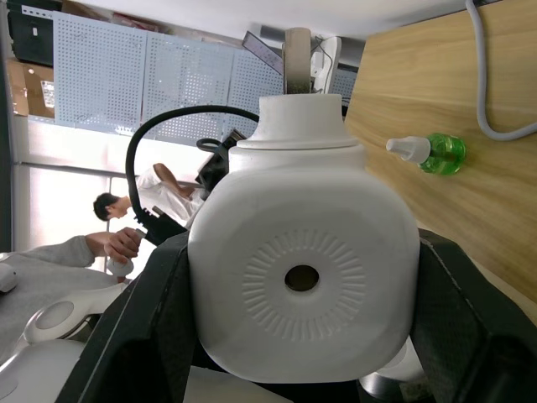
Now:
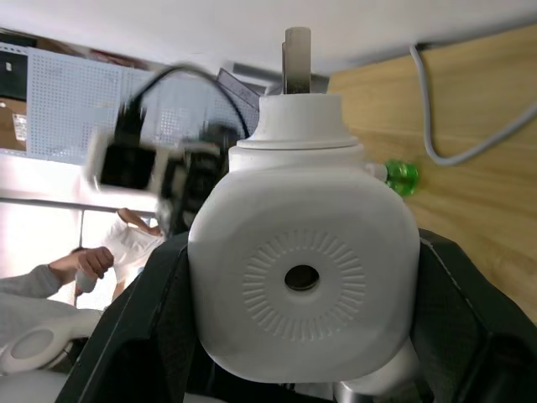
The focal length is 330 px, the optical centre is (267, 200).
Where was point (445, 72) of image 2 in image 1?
[509, 30]
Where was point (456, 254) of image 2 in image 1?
on the gripper
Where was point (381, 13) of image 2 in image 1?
out of view
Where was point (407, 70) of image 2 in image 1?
[460, 30]
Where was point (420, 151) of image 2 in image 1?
[471, 124]
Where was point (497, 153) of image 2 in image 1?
out of view
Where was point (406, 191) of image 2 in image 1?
[450, 169]
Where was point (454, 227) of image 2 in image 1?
[506, 211]
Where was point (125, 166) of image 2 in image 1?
moved
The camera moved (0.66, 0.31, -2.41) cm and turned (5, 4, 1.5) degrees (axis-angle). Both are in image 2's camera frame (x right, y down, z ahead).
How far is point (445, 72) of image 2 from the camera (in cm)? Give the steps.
Same point in image 1: (509, 30)
Lens distortion: too large to triangulate
Depth ≈ 36.0 cm
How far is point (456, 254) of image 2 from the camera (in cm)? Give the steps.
Same point in image 1: it moves with the camera, so can't triangulate
Depth ≈ 7.3 cm
